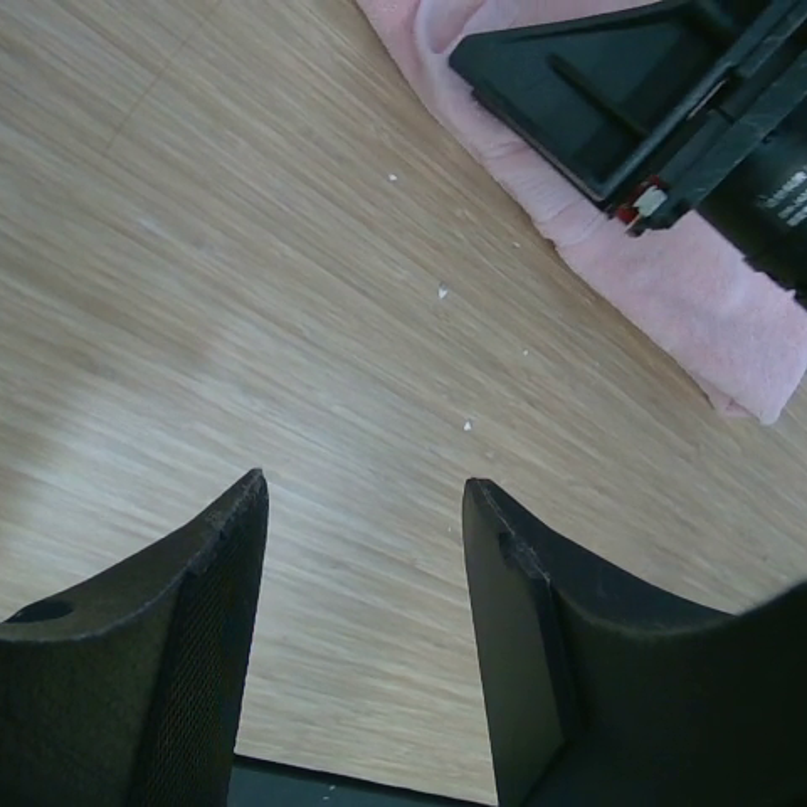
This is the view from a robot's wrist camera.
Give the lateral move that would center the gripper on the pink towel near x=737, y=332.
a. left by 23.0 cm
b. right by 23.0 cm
b
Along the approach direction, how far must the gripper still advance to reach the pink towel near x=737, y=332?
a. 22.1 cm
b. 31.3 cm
a
